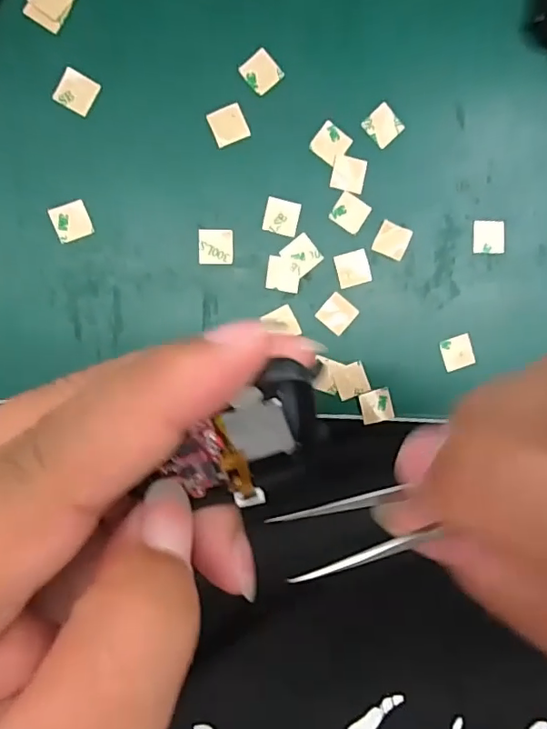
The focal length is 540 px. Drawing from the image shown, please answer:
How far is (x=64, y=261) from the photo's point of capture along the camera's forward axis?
0.771ft

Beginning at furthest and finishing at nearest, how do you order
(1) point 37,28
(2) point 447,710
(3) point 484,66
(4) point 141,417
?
(3) point 484,66
(1) point 37,28
(2) point 447,710
(4) point 141,417

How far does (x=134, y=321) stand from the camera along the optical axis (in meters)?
0.241

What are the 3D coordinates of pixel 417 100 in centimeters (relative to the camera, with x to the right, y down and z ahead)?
(6.7, -12.3, 25.0)

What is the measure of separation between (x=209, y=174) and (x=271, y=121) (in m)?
0.037

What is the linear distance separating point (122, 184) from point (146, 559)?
178mm

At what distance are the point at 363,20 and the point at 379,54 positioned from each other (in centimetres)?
1.6

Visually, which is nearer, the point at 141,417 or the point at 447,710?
the point at 141,417

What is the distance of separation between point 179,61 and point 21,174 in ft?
0.278

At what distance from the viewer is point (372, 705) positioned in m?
0.184

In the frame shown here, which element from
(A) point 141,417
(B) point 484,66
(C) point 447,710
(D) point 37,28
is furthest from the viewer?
(B) point 484,66

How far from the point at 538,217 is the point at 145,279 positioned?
190mm

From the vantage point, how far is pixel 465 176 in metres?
0.255

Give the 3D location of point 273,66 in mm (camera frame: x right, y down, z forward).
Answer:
(0, -133, 241)

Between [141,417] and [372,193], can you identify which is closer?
[141,417]

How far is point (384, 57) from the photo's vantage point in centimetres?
24.7

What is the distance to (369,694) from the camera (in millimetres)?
186

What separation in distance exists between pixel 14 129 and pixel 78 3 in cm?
6.1

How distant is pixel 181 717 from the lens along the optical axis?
180mm

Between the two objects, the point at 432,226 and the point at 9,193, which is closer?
the point at 9,193

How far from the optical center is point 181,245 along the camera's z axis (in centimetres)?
24.1

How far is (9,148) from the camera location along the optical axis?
229 millimetres

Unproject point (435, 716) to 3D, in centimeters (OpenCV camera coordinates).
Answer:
(5.5, 11.9, 18.2)
